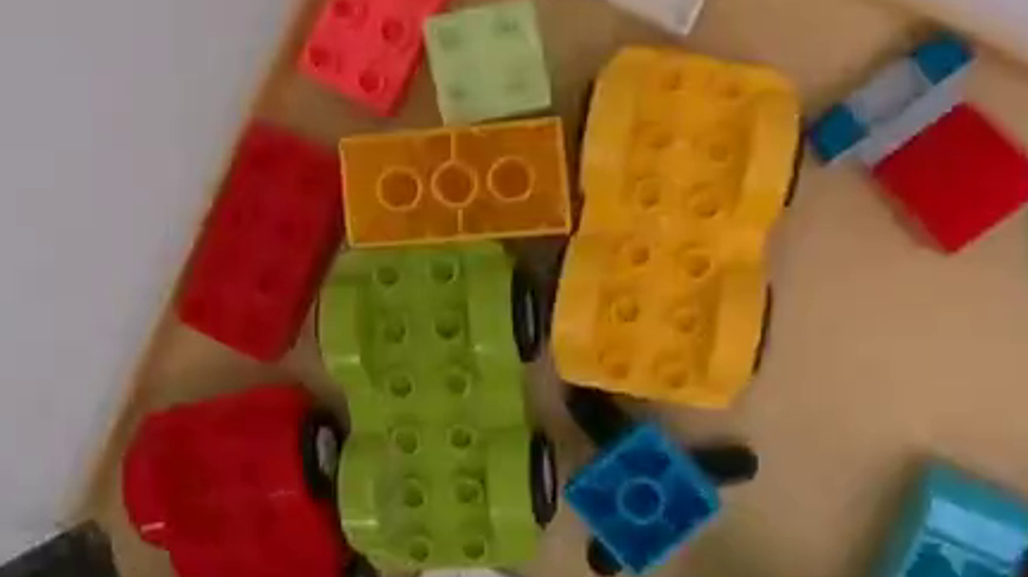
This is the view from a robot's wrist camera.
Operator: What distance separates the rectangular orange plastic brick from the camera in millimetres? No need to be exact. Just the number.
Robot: 264
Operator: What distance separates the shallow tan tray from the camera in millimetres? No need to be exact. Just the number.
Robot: 273
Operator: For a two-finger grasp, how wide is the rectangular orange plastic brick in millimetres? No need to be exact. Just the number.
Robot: 32
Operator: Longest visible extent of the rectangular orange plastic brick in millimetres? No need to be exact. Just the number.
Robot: 65
